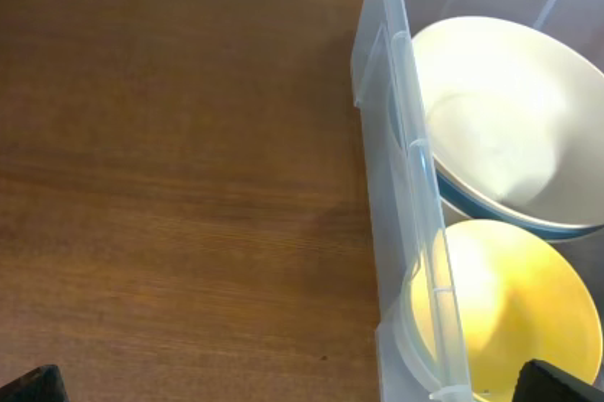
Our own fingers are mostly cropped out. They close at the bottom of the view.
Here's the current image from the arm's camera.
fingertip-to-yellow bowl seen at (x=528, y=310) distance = 29 cm
